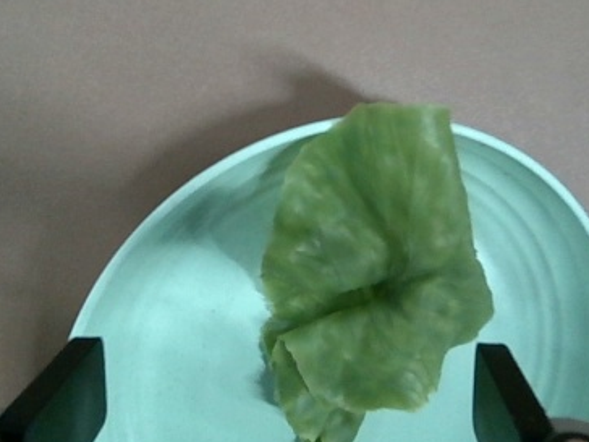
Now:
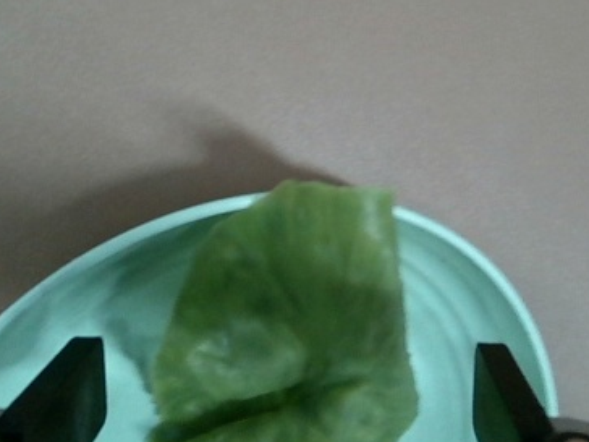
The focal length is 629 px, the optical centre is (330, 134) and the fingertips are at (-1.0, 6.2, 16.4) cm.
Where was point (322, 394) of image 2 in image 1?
[403, 288]
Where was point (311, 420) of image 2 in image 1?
[394, 308]
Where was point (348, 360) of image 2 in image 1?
[422, 255]
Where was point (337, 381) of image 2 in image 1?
[414, 275]
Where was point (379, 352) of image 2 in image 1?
[448, 247]
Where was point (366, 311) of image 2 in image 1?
[432, 211]
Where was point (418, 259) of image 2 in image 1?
[484, 174]
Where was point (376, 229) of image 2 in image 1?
[434, 138]
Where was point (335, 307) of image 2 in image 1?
[406, 209]
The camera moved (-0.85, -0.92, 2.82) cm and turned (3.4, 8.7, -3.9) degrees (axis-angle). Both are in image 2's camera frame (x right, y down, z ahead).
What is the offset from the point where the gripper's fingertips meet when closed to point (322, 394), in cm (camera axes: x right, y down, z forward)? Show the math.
In image 1: (403, 288)
Lens distortion: small
Corrected for the turn = (403, 288) rotated by (-3.4, -8.7, 3.9) degrees = (296, 329)
Parallax in y = 329 - 394 = -65 px
Pixels from centre = 329 - 134 = 195 px
Depth = (focal length × move down - pixels from centre × move ahead) / parallax = (629 × (-0.92) - 195 × 2.82) / (-65) = (-578.68 - 549.9) / (-65) = -1128.58 / (-65) = 17.4 cm
Right of the camera = (x - centre x) × depth / focal length = (322 - 330) × 17.4 / 629 = -0.2 cm
Down from the camera = (y - centre y) × depth / focal length = (394 - 134) × 17.4 / 629 = 7.2 cm
Offset = (right, down, depth) - fingertips = (-0.2, 7.2, 17.4) - (-1.0, 6.2, 16.4) = (0.8, 1.0, 1.0) cm
If I closed now, would that point be between the fingertips? maybe
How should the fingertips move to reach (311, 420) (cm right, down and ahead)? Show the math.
In image 1: (394, 308)
Lens distortion: small
Corrected for the turn = (394, 308) rotated by (-3.4, -8.7, 3.9) degrees = (285, 349)
Parallax in y = 349 - 420 = -71 px
Pixels from centre = 349 - 134 = 215 px
Depth = (focal length × move down - pixels from centre × move ahead) / parallax = (629 × (-0.92) - 215 × 2.82) / (-71) = (-578.68 - 606.3) / (-71) = -1184.98 / (-71) = 16.7 cm
Right of the camera = (x - centre x) × depth / focal length = (311 - 330) × 16.7 / 629 = -0.5 cm
Down from the camera = (y - centre y) × depth / focal length = (420 - 134) × 16.7 / 629 = 7.6 cm
Offset = (right, down, depth) - fingertips = (-0.5, 7.6, 16.7) - (-1.0, 6.2, 16.4) = (0.5, 1.4, 0.3) cm
If I closed now, would that point be between the fingertips? maybe
